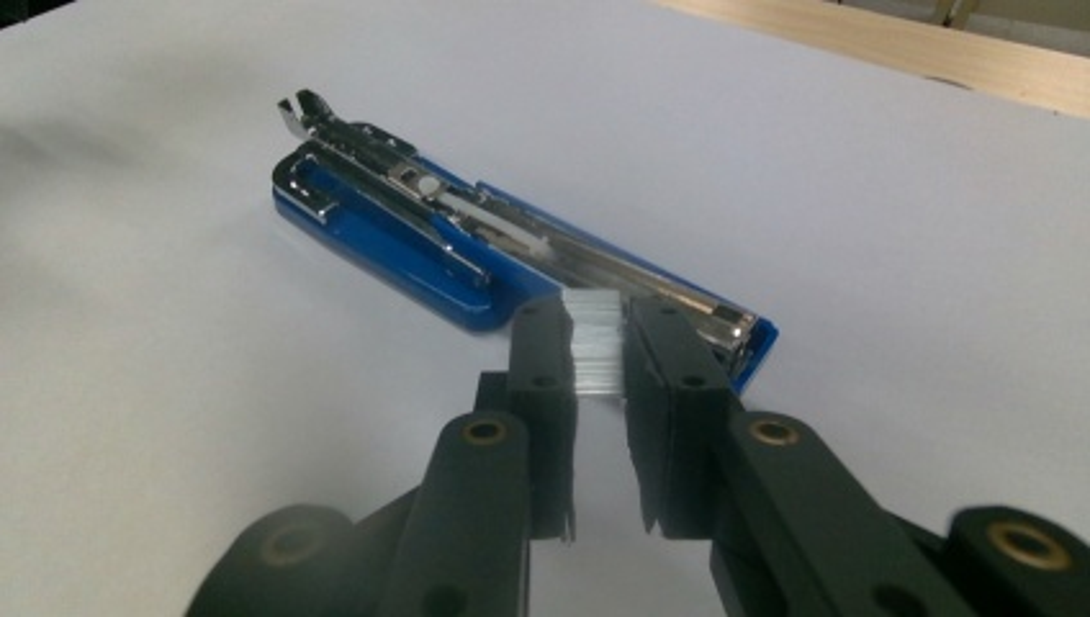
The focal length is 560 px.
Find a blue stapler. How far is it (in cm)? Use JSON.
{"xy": [443, 235], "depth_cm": 19.6}
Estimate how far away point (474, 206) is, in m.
0.192
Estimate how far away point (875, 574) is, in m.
0.047
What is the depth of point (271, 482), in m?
0.170
